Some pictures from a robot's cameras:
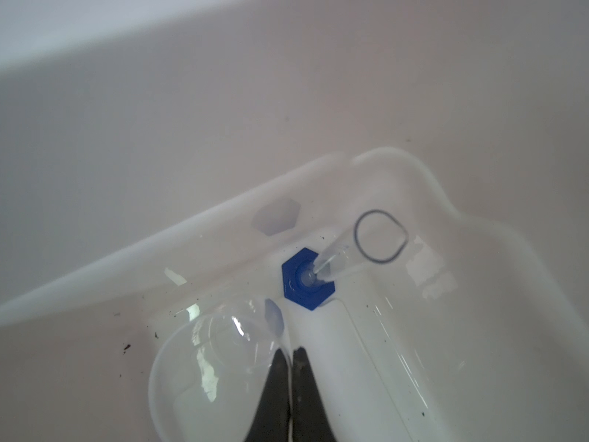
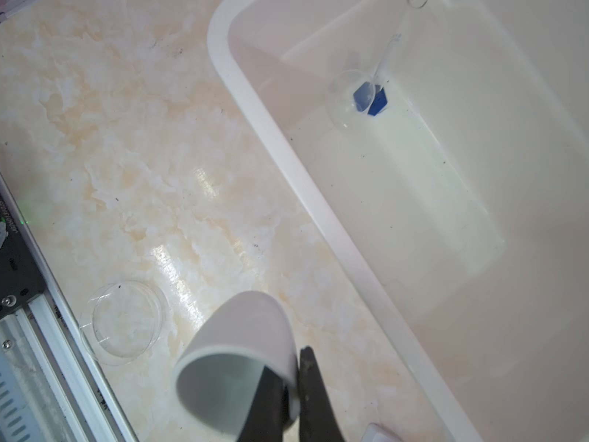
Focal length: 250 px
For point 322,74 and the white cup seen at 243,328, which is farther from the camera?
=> point 322,74
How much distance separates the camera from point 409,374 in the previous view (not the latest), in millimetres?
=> 185
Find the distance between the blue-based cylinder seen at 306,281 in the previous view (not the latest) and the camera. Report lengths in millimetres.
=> 188
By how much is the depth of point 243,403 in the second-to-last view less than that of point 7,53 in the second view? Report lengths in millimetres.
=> 156
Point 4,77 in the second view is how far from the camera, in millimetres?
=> 321
